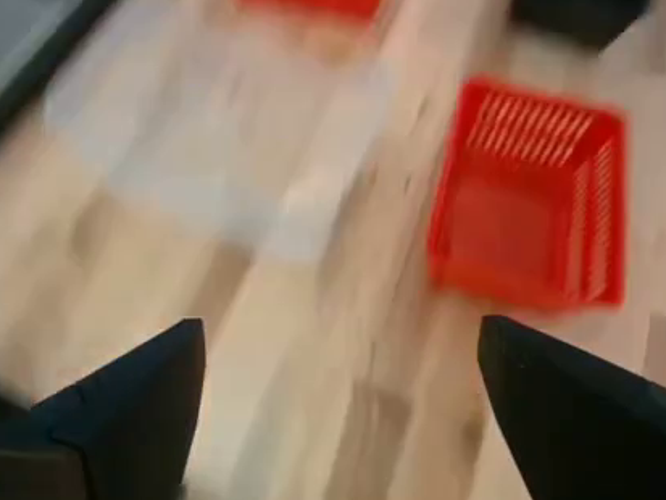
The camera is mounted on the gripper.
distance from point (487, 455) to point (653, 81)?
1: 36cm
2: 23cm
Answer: 1
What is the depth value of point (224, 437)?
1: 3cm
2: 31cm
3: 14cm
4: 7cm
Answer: 2
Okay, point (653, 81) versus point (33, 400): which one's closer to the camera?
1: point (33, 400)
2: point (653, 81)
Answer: 1
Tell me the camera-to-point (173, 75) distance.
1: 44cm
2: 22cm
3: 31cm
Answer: 1
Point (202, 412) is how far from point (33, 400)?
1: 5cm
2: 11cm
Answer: 2
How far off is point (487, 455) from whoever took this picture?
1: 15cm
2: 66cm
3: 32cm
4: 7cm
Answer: 3
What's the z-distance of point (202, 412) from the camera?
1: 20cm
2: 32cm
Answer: 2
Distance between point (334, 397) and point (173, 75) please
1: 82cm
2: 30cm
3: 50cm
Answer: 2
